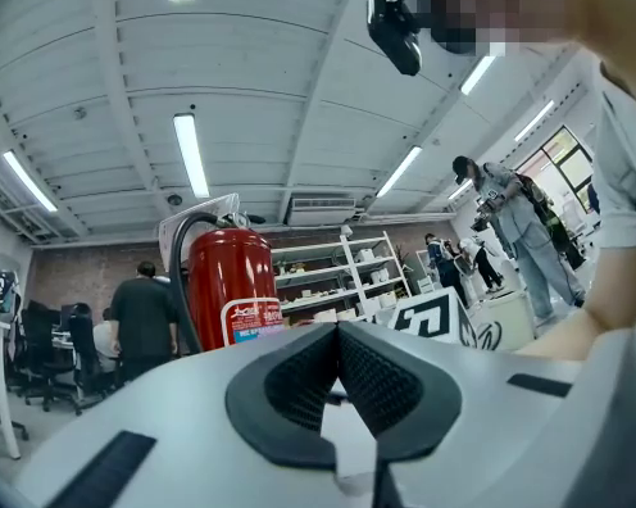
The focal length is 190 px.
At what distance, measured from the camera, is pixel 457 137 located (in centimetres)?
281.9

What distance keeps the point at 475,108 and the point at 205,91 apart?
4.07m

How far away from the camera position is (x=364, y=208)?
4.37 m

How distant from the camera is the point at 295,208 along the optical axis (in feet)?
11.56

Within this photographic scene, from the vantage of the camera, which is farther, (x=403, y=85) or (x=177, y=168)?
(x=177, y=168)

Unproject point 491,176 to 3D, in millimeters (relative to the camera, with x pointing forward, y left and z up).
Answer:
(1110, -1377, 599)

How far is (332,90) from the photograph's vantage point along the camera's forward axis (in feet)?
6.04

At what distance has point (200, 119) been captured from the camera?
181.7 cm

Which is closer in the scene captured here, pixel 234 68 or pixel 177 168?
pixel 234 68

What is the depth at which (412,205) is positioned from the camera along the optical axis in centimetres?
501.4

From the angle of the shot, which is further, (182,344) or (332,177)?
(332,177)

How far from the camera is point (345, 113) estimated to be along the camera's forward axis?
2.19 meters

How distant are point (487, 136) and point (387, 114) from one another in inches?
109.51

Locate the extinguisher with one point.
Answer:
[231,291]

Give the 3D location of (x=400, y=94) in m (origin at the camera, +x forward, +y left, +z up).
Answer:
(1.959, -1.083, 2.159)

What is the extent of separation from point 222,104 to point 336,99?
4.496 feet

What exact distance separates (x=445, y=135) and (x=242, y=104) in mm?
3418

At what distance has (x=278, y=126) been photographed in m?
2.19
